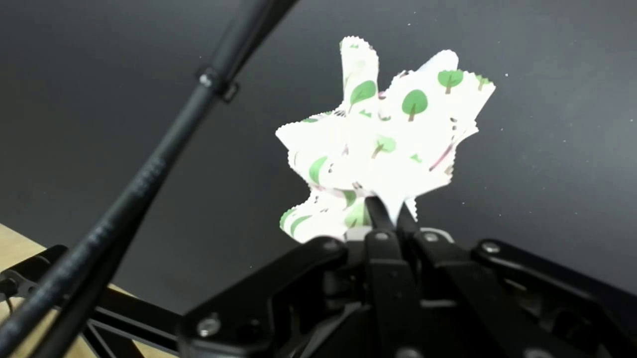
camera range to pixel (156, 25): 43.3 cm
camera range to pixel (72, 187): 49.4 cm
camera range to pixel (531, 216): 44.3 cm
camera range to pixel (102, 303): 30.9 cm
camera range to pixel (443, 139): 17.2 cm
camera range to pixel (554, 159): 42.6 cm
